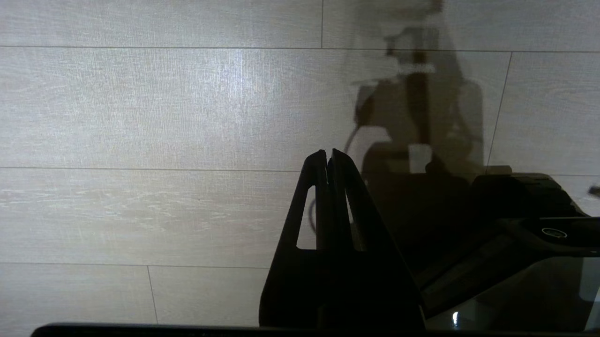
Operator: is the camera less than 40 in away from pixel 462,158
Return a boolean.
Robot: true
Operator: What's the camera's distance to pixel 68,157 in inches?
Robot: approx. 20.6 in
Operator: Need the camera-distance difference: pixel 198,291 minus pixel 120,82. Give it in inches.
Robot: approx. 5.1 in
Operator: distance camera pixel 409,193
Give it in inches.
Robot: approx. 20.8 in
Operator: depth check: pixel 273,78 beyond pixel 22,240? Return a boolean.
Robot: false
Operator: Q: distance between pixel 273,78 and pixel 22,240 in inches?
Robot: approx. 22.6 in
